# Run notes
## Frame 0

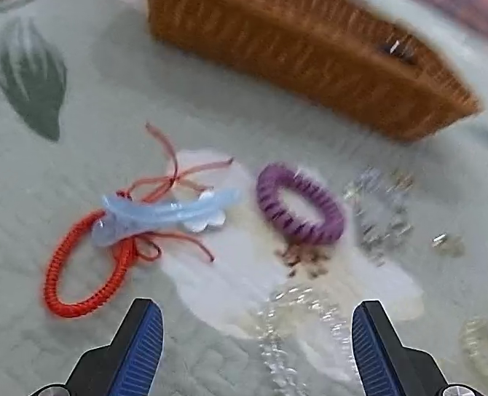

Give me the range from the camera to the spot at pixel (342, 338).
It's roughly 0.186m from the lens.
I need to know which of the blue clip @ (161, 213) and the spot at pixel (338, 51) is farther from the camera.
the spot at pixel (338, 51)
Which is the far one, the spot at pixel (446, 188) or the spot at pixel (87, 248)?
the spot at pixel (446, 188)
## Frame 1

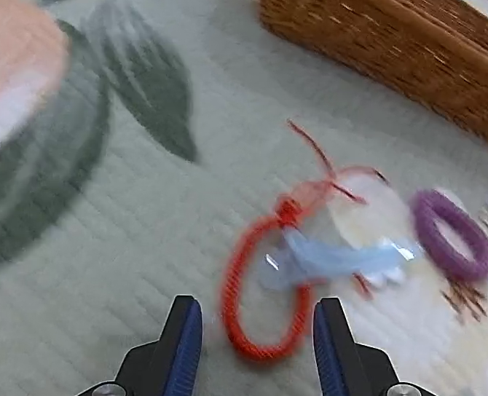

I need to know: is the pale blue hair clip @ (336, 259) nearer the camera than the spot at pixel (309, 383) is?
No.
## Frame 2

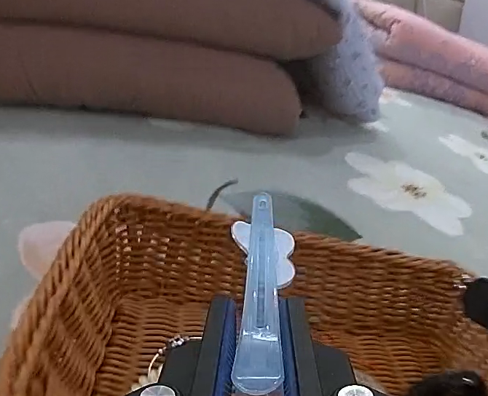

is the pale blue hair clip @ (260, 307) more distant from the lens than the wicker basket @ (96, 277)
No.
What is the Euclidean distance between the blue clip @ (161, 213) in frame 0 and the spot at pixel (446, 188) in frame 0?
Around 0.246m, point to point.
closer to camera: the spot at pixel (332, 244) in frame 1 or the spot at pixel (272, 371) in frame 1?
That's the spot at pixel (272, 371) in frame 1.
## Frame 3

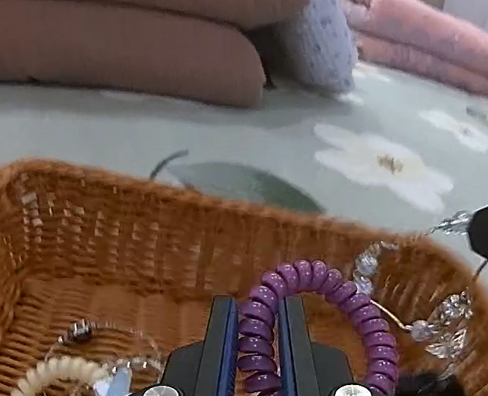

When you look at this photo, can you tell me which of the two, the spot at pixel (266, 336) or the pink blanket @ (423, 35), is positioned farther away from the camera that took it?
The pink blanket @ (423, 35) is further away.
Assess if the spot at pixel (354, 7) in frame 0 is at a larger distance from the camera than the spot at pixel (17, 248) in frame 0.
Yes.
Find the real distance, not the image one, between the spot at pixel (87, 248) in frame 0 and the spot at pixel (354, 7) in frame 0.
They're about 0.382m apart.
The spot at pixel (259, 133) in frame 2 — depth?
About 0.624m.
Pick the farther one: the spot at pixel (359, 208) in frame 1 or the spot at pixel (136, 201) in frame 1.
The spot at pixel (359, 208) in frame 1, by depth.
